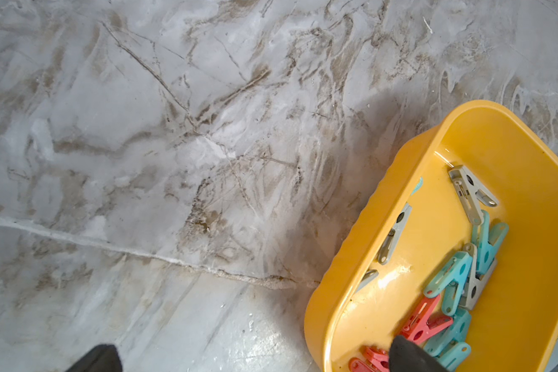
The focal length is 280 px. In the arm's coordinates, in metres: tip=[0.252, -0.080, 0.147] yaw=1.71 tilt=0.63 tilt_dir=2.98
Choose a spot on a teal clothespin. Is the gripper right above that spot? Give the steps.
Teal clothespin: at (452, 278)
Spot straight below the gripper: (220, 283)
Error right in the image ≈ 0.208 m
Error up in the image ≈ -0.002 m
Image right, in the arm's axes = (cos(yaw), sin(yaw)) = (cos(1.71), sin(1.71)) = (-0.139, 0.990)
Image up, in the arm's axes = (-sin(yaw), cos(yaw)) = (-0.990, -0.139)
Move = error right × image right + error up × image up = 0.208 × (-0.139, 0.990) + (-0.002) × (-0.990, -0.139) = (-0.027, 0.206) m
Target = tip + move = (0.252, -0.080) + (-0.027, 0.206) = (0.225, 0.126) m
Length of the move = √((-0.027)² + 0.206²) = 0.208 m
Lined up (within 0.02 m)? 0.208 ≥ 0.02, so no
